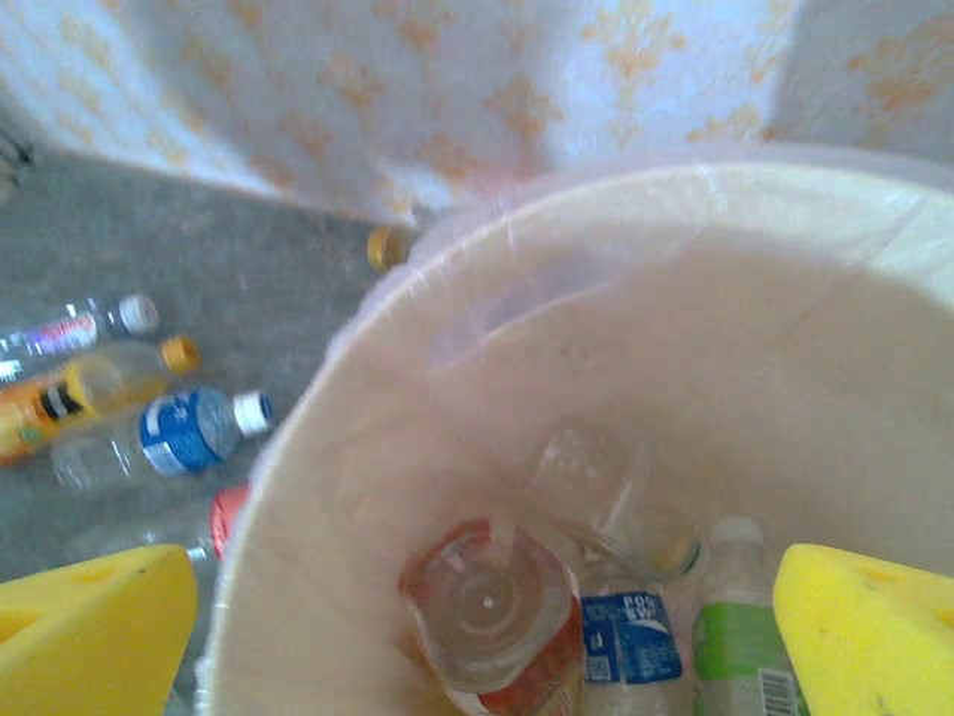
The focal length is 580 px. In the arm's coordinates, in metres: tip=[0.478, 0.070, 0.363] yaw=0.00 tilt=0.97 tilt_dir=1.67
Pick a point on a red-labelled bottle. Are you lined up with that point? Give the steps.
Red-labelled bottle: at (500, 619)
Going straight down, the gripper lands at: (538, 633)
Error right in the picture: about -0.014 m
Error up in the picture: about 0.005 m
Picture right, in the arm's axes = (cos(yaw), sin(yaw)) = (cos(0.00), sin(0.00)) = (1.000, 0.000)
Picture up, in the arm's axes = (-sin(yaw), cos(yaw)) = (0.000, 1.000)
Move = error right * picture right + error up * picture up = -0.014 * (1.000, 0.000) + 0.005 * (0.000, 1.000) = (-0.014, 0.005) m
New position = tip + move = (0.478, 0.070) + (-0.014, 0.005) = (0.464, 0.075) m
Length of the move = sqrt((-0.014)^2 + 0.005^2) = 0.015 m
Lined up (within 0.02 m)? 0.015 < 0.02, so yes
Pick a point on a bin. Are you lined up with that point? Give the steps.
Bin: at (373, 306)
Going straight down, the gripper lands at: (538, 633)
Error right in the picture: about -0.040 m
Error up in the picture: about 0.084 m
Picture right, in the arm's axes = (cos(yaw), sin(yaw)) = (cos(0.00), sin(0.00)) = (1.000, 0.000)
Picture up, in the arm's axes = (-sin(yaw), cos(yaw)) = (0.000, 1.000)
Move = error right * picture right + error up * picture up = -0.040 * (1.000, 0.000) + 0.084 * (0.000, 1.000) = (-0.040, 0.084) m
New position = tip + move = (0.478, 0.070) + (-0.040, 0.084) = (0.438, 0.154) m
Length of the move = sqrt((-0.040)^2 + 0.084^2) = 0.093 m
Lined up (within 0.02 m)? 0.093 >= 0.02, so no
